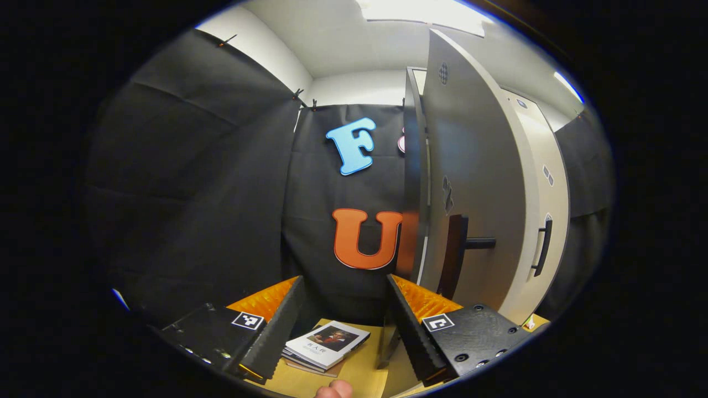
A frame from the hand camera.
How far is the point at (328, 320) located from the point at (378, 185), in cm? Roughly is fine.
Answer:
About 78 centimetres.
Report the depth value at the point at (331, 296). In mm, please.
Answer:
About 695 millimetres.
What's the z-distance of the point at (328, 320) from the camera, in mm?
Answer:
About 664 millimetres.
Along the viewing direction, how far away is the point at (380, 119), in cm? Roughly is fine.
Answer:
About 86 centimetres.
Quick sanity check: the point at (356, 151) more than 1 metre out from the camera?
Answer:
No.
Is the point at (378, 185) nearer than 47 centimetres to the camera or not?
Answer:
No.
